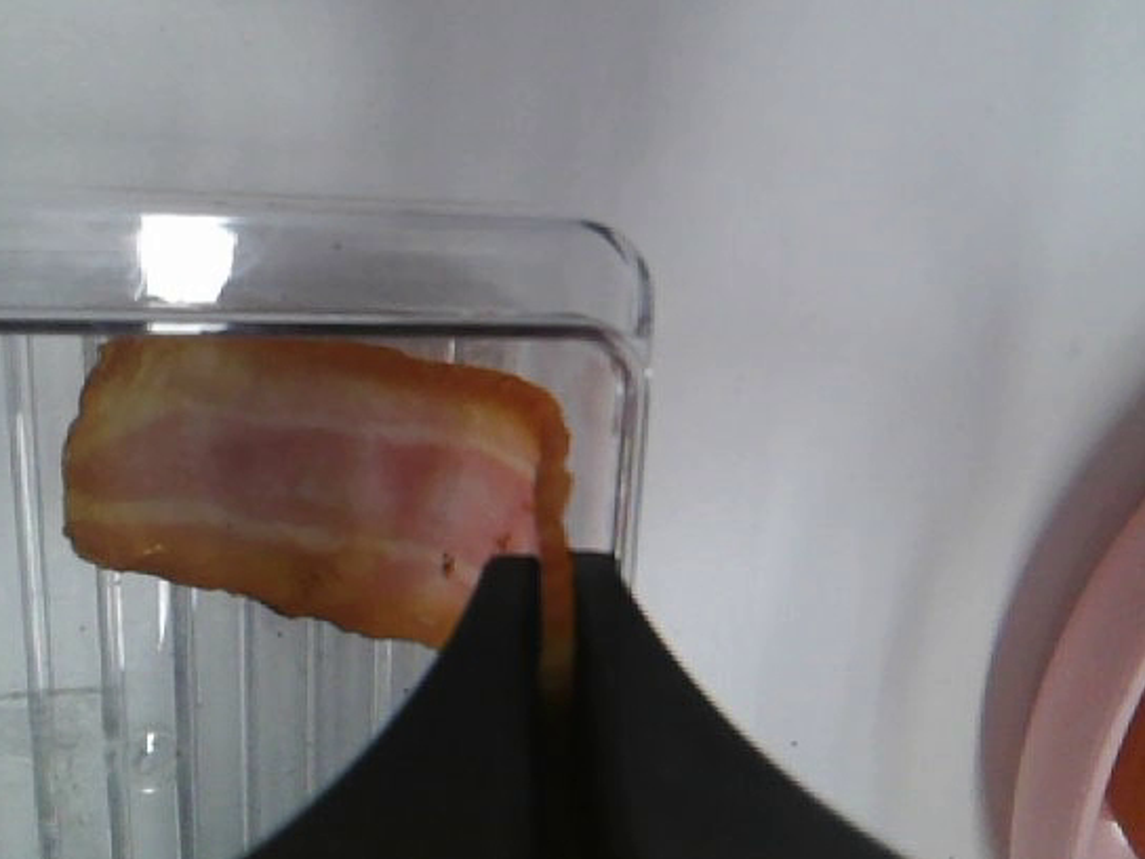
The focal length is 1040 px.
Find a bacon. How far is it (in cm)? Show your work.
Pixel: (316, 476)
Opposite edges: (305, 616), (352, 344)
Span in pixels = √((352 - 305)² + (616 - 344)²) = 276 px
True span ≈ 4.3 cm
Distance = focal length · true span / span in pixels = 1040 · 4.3 / 276 = 16.2 cm
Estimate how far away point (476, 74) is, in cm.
16.1
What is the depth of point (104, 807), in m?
0.18
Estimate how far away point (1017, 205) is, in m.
0.18
